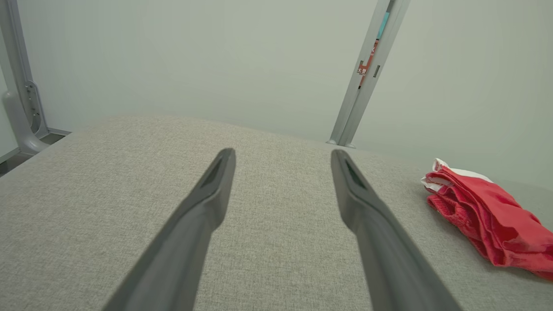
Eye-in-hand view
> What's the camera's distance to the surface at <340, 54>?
0.663 m
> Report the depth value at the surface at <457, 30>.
0.619 m
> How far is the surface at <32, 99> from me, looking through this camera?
0.741 m
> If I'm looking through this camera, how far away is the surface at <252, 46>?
0.657 m
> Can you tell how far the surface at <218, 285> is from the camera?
0.202 m
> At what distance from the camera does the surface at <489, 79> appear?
0.680 m
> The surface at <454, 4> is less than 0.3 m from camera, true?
no
